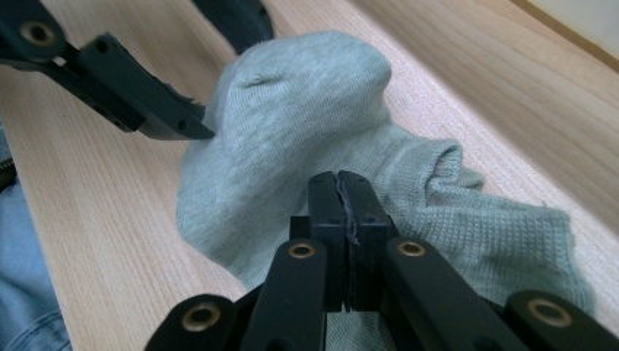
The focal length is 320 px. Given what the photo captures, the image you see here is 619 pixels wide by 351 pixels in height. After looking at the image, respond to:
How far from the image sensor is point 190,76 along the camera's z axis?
0.482ft

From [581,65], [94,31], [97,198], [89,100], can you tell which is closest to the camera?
[89,100]

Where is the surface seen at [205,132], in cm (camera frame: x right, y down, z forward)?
(-3.0, -1.2, 9.3)

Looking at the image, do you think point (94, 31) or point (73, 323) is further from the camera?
point (94, 31)

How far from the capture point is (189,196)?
0.09 metres

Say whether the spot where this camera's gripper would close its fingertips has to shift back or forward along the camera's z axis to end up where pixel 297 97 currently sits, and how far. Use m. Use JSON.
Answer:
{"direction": "back", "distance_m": 0.024}

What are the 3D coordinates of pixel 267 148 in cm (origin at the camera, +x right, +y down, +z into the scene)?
(-1.2, -0.8, 9.3)

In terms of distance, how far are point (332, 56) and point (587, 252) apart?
0.314 ft

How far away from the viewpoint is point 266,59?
0.298ft

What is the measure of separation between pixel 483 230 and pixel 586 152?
0.158 ft

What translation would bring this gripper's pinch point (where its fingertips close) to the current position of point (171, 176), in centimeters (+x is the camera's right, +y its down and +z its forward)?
(-6.7, -0.6, 2.1)

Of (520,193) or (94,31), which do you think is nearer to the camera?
(520,193)

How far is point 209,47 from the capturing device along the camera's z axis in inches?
5.90

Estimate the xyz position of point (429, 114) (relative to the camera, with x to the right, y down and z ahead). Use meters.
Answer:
(0.045, -0.022, 0.117)

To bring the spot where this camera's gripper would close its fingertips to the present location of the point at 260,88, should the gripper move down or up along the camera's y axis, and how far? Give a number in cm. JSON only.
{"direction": "up", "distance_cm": 3.1}

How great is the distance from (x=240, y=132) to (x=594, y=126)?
0.12 meters

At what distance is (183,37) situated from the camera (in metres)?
0.15

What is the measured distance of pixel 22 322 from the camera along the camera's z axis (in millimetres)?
189

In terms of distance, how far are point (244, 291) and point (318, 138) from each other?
2.19 inches

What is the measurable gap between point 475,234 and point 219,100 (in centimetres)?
8.5

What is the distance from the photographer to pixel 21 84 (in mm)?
171

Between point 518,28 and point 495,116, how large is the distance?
1.50 inches

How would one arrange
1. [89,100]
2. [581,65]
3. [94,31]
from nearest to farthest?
[89,100]
[581,65]
[94,31]

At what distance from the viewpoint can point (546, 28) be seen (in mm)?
117

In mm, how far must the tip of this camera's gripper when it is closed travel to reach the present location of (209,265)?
54

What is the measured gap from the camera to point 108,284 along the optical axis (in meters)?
0.12

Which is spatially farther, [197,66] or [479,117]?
[197,66]
